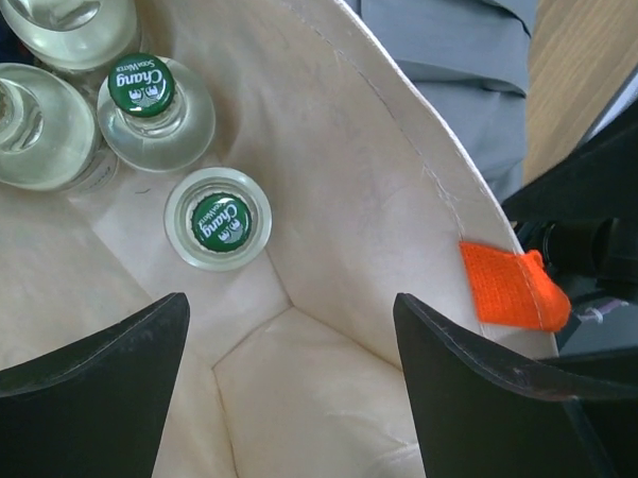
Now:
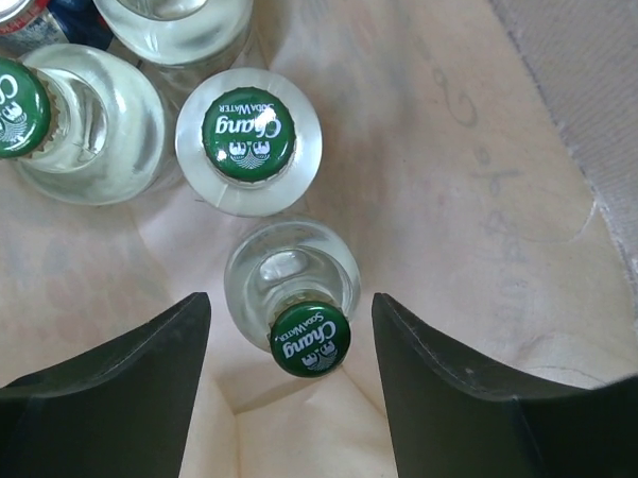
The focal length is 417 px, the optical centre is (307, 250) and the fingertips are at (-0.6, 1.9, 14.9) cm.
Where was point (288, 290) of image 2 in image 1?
[200, 197]
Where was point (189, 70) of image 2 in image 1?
[100, 74]
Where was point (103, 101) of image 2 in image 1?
[38, 102]
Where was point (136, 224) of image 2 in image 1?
[88, 223]
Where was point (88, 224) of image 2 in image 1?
[45, 220]
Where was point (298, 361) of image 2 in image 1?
[216, 238]
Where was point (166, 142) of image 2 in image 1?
[93, 131]
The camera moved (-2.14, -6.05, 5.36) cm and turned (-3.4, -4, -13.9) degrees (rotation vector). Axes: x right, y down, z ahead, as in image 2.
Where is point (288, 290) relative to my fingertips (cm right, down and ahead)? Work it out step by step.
In image 1: (200, 197)
Lens distortion: small
Corrected for the turn = (200, 197) rotated by (3.4, 4, 13.9) degrees = (248, 152)
Parallax in y = 152 - 290 = -138 px
Pixels from centre = 152 - 250 = -98 px
Depth = (focal length * move down - pixels from centre * move ahead) / parallax = (417 * (-6.05) - (-98) * 5.36) / (-138) = (-2522.85 - (-525.28)) / (-138) = -1997.57 / (-138) = 14.5 cm
Right of the camera = (x - centre x) * depth / focal length = (288 - 307) * 14.5 / 417 = -0.7 cm
Down from the camera = (y - centre y) * depth / focal length = (290 - 250) * 14.5 / 417 = 1.4 cm
From the fingertips = (right, down, depth) - fingertips = (-0.7, 1.4, 14.5) - (-0.6, 1.9, 14.9) = (-0.1, -0.5, -0.4) cm
Between the fingers? yes
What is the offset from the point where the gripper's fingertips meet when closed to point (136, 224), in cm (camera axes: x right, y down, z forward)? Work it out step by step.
In image 1: (88, 223)
Lens distortion: small
Corrected for the turn = (88, 223) rotated by (3.4, 4, 13.9) degrees = (137, 152)
Parallax in y = 152 - 224 = -72 px
Pixels from centre = 152 - 250 = -98 px
Depth = (focal length * move down - pixels from centre * move ahead) / parallax = (417 * (-6.05) - (-98) * 5.36) / (-72) = (-2522.85 - (-525.28)) / (-72) = -1997.57 / (-72) = 27.7 cm
Right of the camera = (x - centre x) * depth / focal length = (136 - 307) * 27.7 / 417 = -11.4 cm
Down from the camera = (y - centre y) * depth / focal length = (224 - 250) * 27.7 / 417 = -1.7 cm
From the fingertips = (right, down, depth) - fingertips = (-11.4, -1.7, 27.7) - (-0.6, 1.9, 14.9) = (-10.8, -3.6, 12.8) cm
Between the fingers? no
